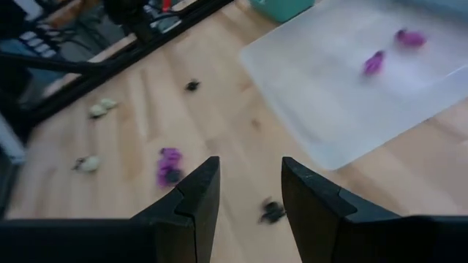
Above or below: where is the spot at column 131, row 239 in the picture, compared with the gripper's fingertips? Below.
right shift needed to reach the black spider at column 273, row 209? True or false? True.
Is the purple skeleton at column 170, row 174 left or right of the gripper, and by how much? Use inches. 3.6 inches left.
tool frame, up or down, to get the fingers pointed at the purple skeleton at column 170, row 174 Down.
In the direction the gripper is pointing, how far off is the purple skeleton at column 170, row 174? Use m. About 0.174 meters.
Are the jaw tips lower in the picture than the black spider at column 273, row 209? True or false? False.
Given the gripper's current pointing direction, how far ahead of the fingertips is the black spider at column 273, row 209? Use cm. About 10.4 centimeters.
